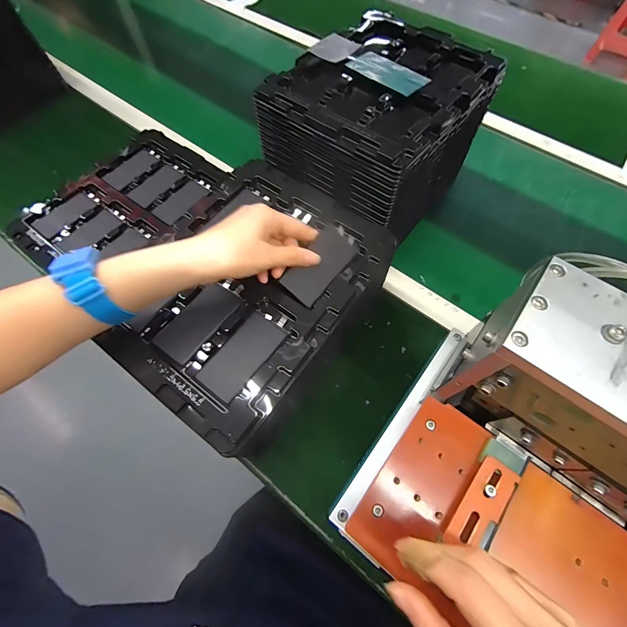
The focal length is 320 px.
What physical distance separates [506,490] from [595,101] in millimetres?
892

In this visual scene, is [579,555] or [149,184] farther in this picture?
[149,184]

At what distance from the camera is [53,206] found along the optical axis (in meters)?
0.491

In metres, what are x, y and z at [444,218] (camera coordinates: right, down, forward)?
(0.247, -0.180, 0.592)

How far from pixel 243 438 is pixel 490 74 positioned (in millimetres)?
525

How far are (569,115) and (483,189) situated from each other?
1.319 ft

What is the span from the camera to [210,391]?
0.290 m

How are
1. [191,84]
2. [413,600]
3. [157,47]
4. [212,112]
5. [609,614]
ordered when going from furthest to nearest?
[212,112] → [191,84] → [157,47] → [609,614] → [413,600]

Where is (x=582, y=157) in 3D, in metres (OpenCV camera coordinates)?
(0.506, -0.295, 0.578)

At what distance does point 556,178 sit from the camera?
0.550 metres

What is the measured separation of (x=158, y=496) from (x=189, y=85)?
5.798ft

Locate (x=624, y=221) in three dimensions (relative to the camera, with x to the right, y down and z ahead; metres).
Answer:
(0.519, -0.153, 0.512)

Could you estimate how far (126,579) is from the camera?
19.57 inches

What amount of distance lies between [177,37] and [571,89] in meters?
1.496

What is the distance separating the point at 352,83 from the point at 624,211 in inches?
19.75

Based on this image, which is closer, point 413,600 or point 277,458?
point 413,600

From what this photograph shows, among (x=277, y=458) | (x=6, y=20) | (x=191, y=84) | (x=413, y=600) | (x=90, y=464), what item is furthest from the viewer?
(x=191, y=84)

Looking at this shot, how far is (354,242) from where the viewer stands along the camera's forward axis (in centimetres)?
34.6

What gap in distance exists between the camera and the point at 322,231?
1.113 feet

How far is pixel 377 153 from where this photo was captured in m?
0.332

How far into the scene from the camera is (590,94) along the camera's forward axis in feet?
2.262

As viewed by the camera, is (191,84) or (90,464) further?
(191,84)

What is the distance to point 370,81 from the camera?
403 millimetres
